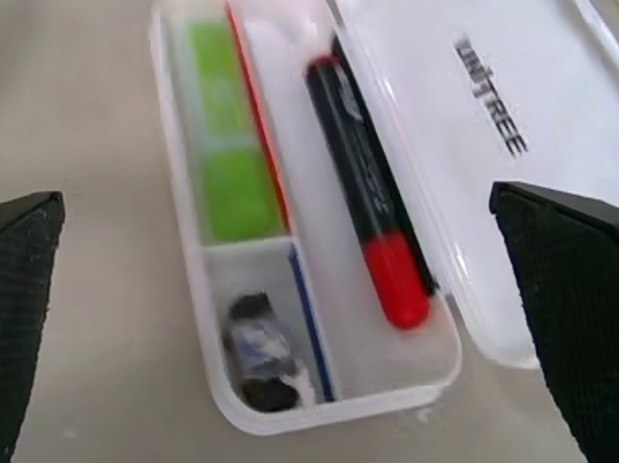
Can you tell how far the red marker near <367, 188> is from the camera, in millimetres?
259 mm
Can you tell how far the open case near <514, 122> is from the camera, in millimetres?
232 mm
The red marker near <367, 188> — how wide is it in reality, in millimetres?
16 mm
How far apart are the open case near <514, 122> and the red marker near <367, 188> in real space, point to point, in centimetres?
6.1 cm
